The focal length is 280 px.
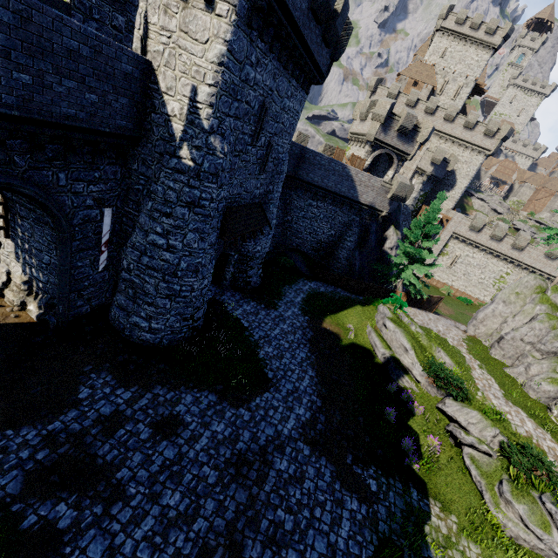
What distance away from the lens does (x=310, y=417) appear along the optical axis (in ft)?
42.4

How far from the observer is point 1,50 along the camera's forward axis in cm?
643

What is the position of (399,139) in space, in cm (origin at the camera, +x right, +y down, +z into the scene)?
(1248, -1437, 2883)

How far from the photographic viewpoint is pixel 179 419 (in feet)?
34.9

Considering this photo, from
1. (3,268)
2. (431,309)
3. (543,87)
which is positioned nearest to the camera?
(3,268)

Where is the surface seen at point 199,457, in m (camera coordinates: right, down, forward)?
(-2.79, 6.24, 9.77)

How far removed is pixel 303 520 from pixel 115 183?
1416cm

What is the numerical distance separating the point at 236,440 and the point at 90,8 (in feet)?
57.2

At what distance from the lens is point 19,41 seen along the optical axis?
21.8ft

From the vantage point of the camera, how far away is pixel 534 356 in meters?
18.6

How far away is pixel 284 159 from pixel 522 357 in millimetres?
20877

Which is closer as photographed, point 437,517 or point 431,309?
point 437,517

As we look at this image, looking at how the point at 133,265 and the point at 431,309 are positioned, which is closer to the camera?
the point at 133,265

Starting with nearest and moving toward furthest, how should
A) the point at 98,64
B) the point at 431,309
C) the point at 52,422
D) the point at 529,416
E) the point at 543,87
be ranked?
the point at 98,64 → the point at 52,422 → the point at 529,416 → the point at 431,309 → the point at 543,87

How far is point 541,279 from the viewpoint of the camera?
23.2 metres

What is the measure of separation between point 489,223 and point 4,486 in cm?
8452

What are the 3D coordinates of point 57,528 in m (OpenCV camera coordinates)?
(-5.64, 6.38, 7.12)

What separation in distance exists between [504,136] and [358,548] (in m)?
51.6

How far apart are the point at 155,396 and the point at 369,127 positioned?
3019cm

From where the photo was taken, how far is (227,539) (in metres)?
7.96

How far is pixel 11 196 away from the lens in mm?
10547

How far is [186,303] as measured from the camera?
42.7 ft
